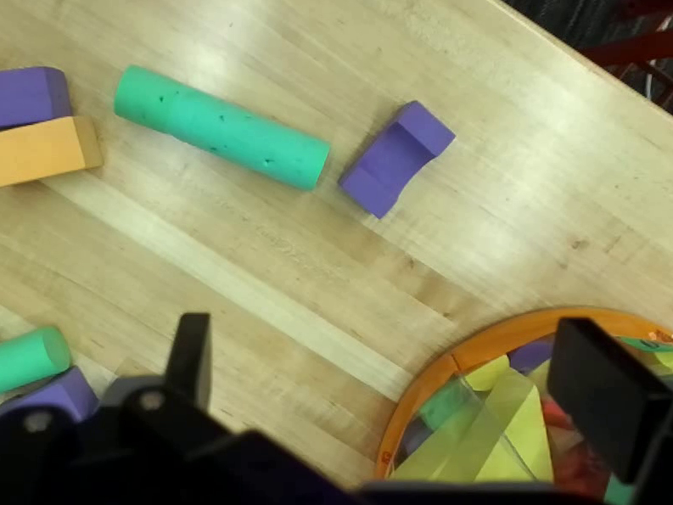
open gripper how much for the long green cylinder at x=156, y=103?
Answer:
Roughly 3.7 cm
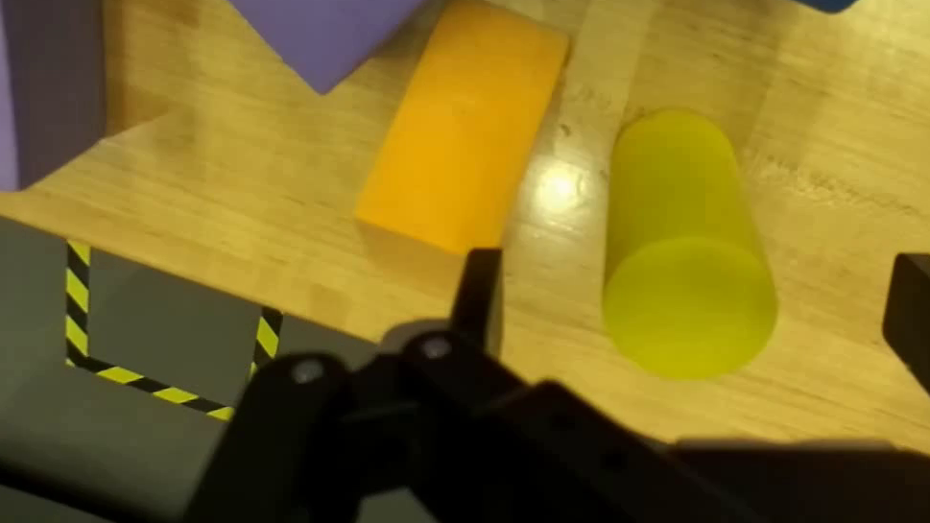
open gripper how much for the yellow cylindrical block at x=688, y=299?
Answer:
Roughly 3.2 cm
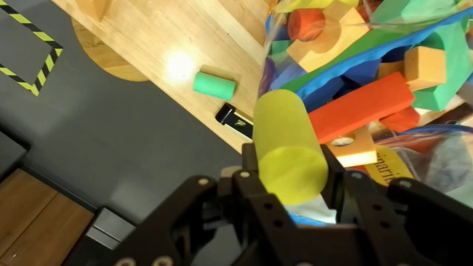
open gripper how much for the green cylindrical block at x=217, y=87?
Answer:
Roughly 3.5 cm
